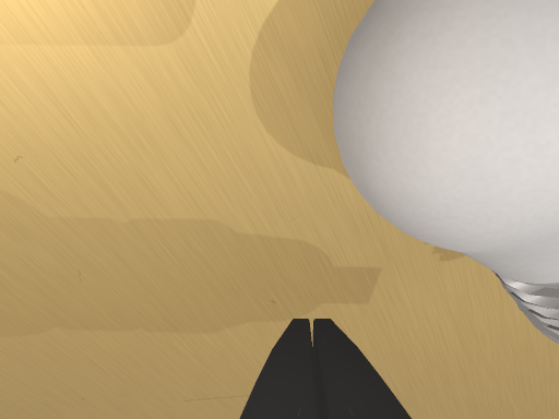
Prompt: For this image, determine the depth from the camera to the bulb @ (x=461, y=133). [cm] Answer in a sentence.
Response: The image puts the bulb @ (x=461, y=133) at a depth of 4.4 cm.

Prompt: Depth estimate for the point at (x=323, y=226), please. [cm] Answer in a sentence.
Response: The point at (x=323, y=226) lies at roughly 10.6 cm from the camera.

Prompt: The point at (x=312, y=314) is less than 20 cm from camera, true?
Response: yes

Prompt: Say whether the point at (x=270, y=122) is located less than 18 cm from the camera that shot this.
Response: yes

